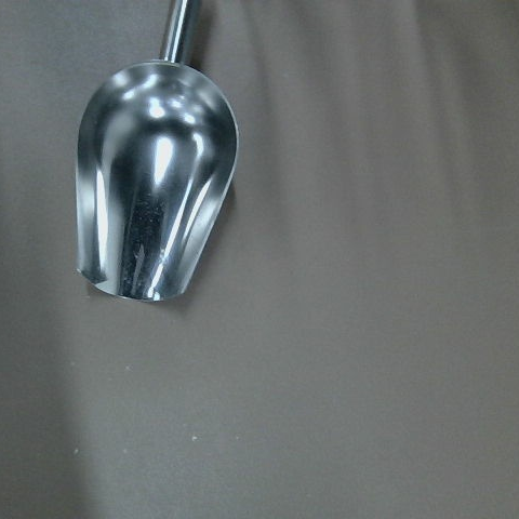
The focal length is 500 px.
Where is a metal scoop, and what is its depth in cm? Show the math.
Location: (157, 148)
Opposite edges: (78, 145), (235, 153)
Size in the image = √((235 − 78)² + (153 − 145)²) = 157 px
Real size ≈ 9.4 cm
Depth = focal length × real size / size in the image = 500 × 9.4 / 157 = 29.9 cm
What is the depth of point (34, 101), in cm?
33.2
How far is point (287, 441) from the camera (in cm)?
33.8
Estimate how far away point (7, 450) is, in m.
0.324
